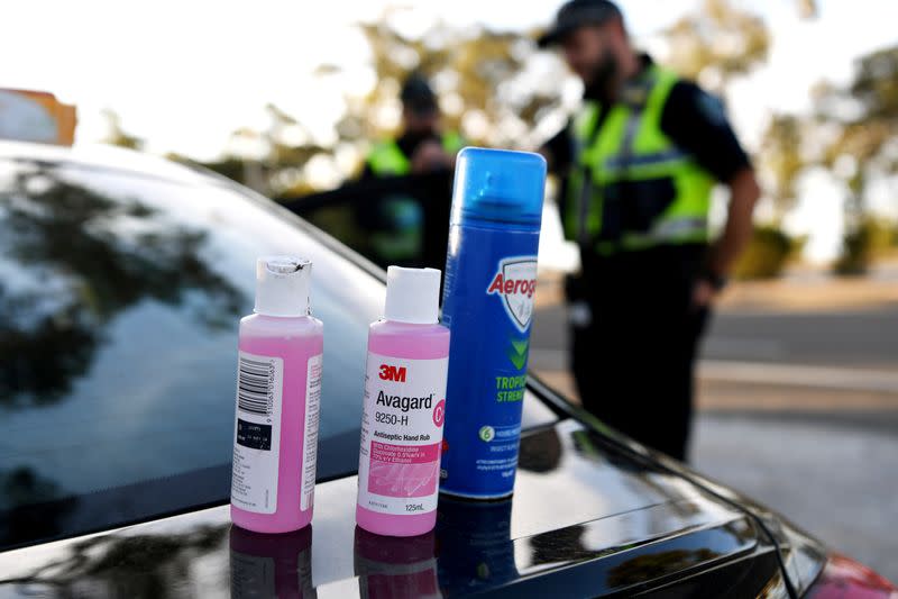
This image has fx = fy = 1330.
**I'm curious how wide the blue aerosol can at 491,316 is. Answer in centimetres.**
5 cm

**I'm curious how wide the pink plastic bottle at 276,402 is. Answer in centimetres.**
4 cm

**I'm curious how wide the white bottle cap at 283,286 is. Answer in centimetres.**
3 cm

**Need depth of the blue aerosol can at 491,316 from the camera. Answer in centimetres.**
The camera is 76 cm from the blue aerosol can at 491,316.

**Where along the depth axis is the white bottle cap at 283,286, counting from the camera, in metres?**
0.69 m.

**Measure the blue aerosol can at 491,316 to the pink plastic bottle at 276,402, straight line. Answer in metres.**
Close to 0.14 m.

